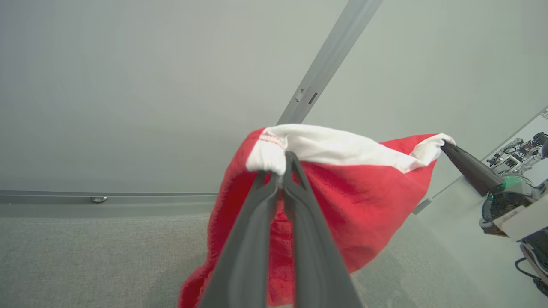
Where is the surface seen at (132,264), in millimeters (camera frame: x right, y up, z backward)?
(-154, -127, -220)

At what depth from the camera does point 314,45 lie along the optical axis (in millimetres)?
454

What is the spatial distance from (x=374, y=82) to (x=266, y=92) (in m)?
0.31

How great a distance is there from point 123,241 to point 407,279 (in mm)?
492

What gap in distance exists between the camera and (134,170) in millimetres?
507

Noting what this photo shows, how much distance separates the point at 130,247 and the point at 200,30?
34.7 cm

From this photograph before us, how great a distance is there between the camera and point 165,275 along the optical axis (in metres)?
0.23

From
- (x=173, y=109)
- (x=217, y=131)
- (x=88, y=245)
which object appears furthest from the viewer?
(x=217, y=131)

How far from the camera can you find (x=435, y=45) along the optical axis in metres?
0.55

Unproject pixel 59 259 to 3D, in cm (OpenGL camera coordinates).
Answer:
(-21.4, -11.1, -19.5)

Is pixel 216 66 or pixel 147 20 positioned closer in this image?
pixel 147 20

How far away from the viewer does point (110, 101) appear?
0.39m

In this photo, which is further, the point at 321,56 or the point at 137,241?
the point at 321,56

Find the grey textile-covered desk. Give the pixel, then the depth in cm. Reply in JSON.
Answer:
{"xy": [85, 256], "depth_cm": 20.7}

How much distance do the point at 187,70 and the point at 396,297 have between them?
55.7cm

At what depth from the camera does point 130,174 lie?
0.51 meters

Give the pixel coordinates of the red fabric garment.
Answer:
(367, 188)

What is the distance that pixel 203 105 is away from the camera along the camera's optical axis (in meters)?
0.46

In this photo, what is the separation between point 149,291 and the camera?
0.680 feet
